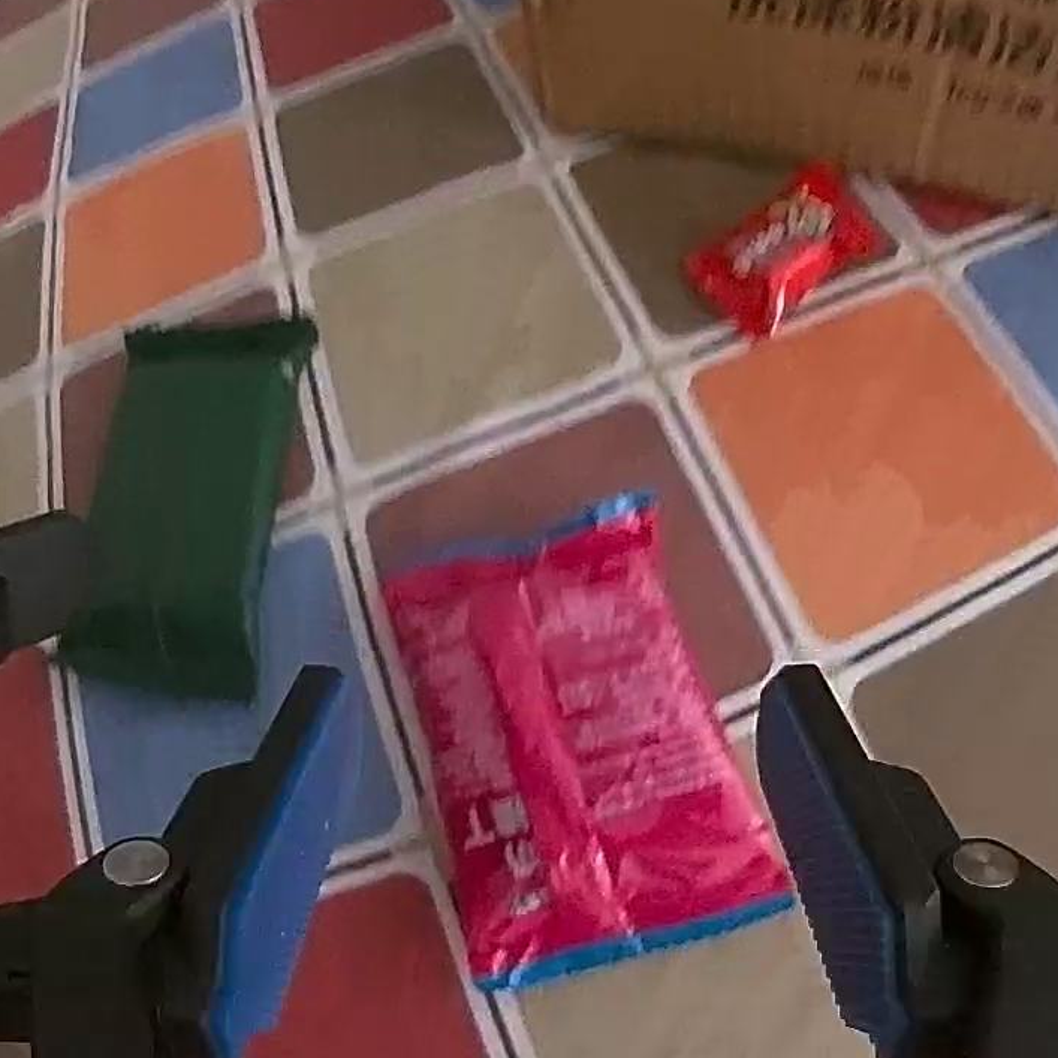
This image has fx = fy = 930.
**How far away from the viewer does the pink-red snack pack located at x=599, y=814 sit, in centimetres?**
14.3

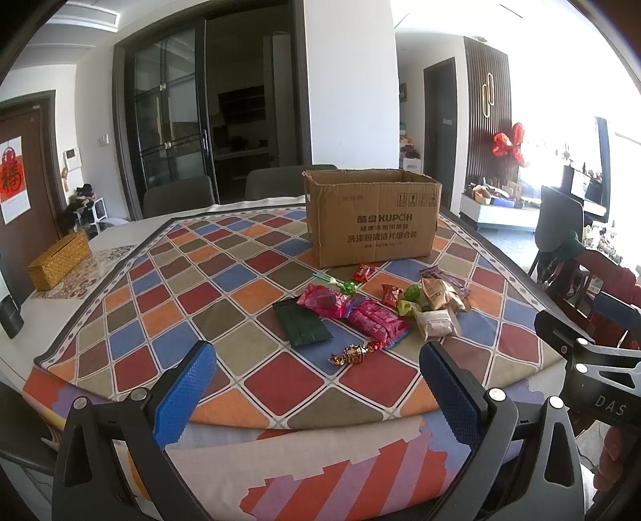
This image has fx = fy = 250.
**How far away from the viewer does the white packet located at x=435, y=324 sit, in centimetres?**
27.3

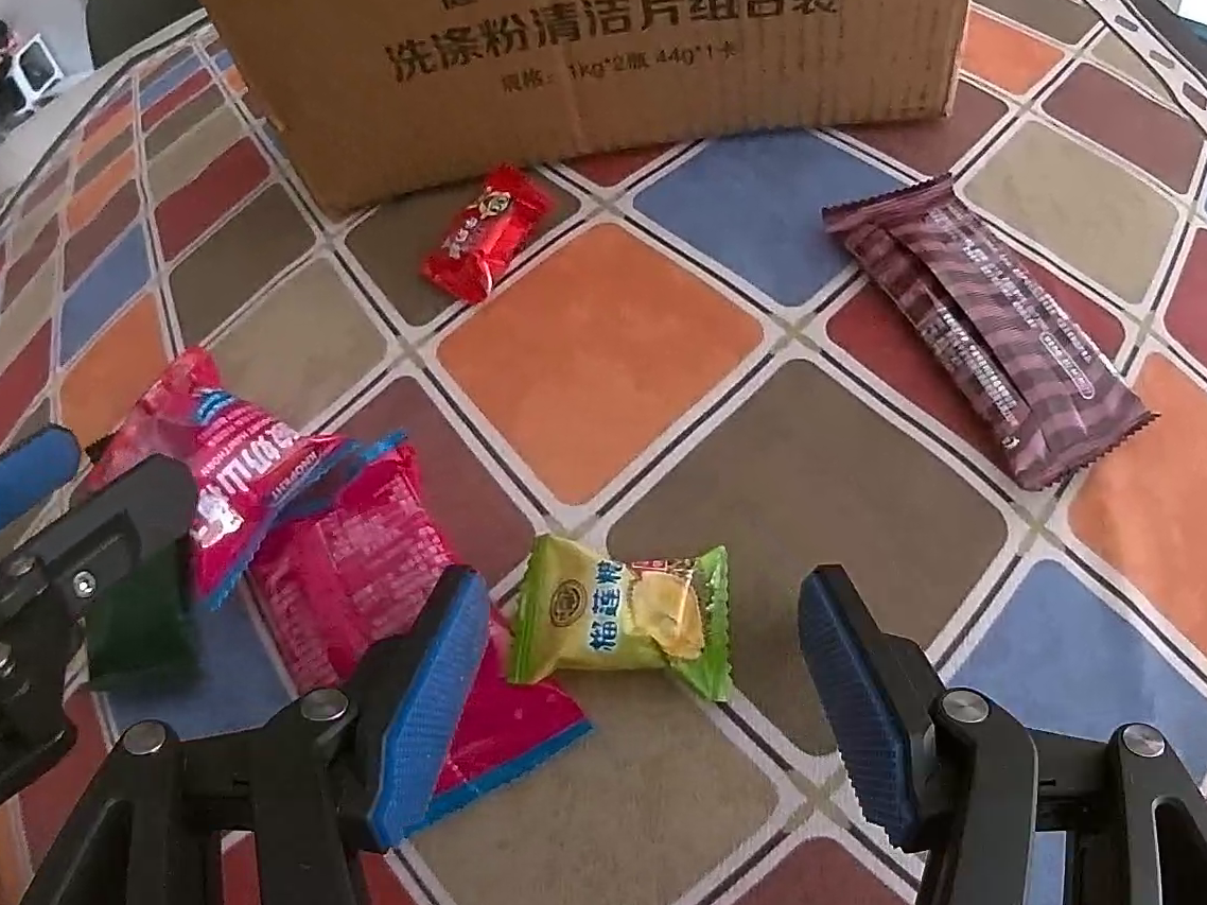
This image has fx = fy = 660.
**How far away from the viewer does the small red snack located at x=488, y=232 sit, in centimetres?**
18.0

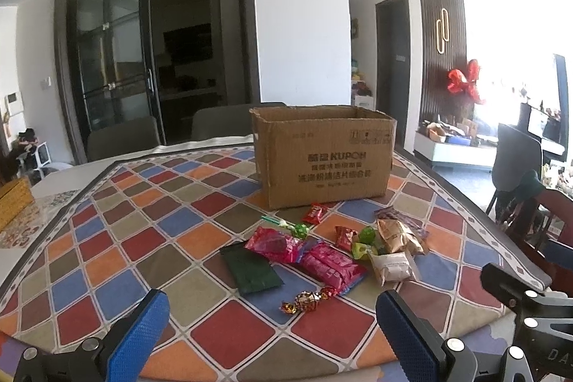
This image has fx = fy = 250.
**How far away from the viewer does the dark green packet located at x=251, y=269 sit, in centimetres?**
30.3

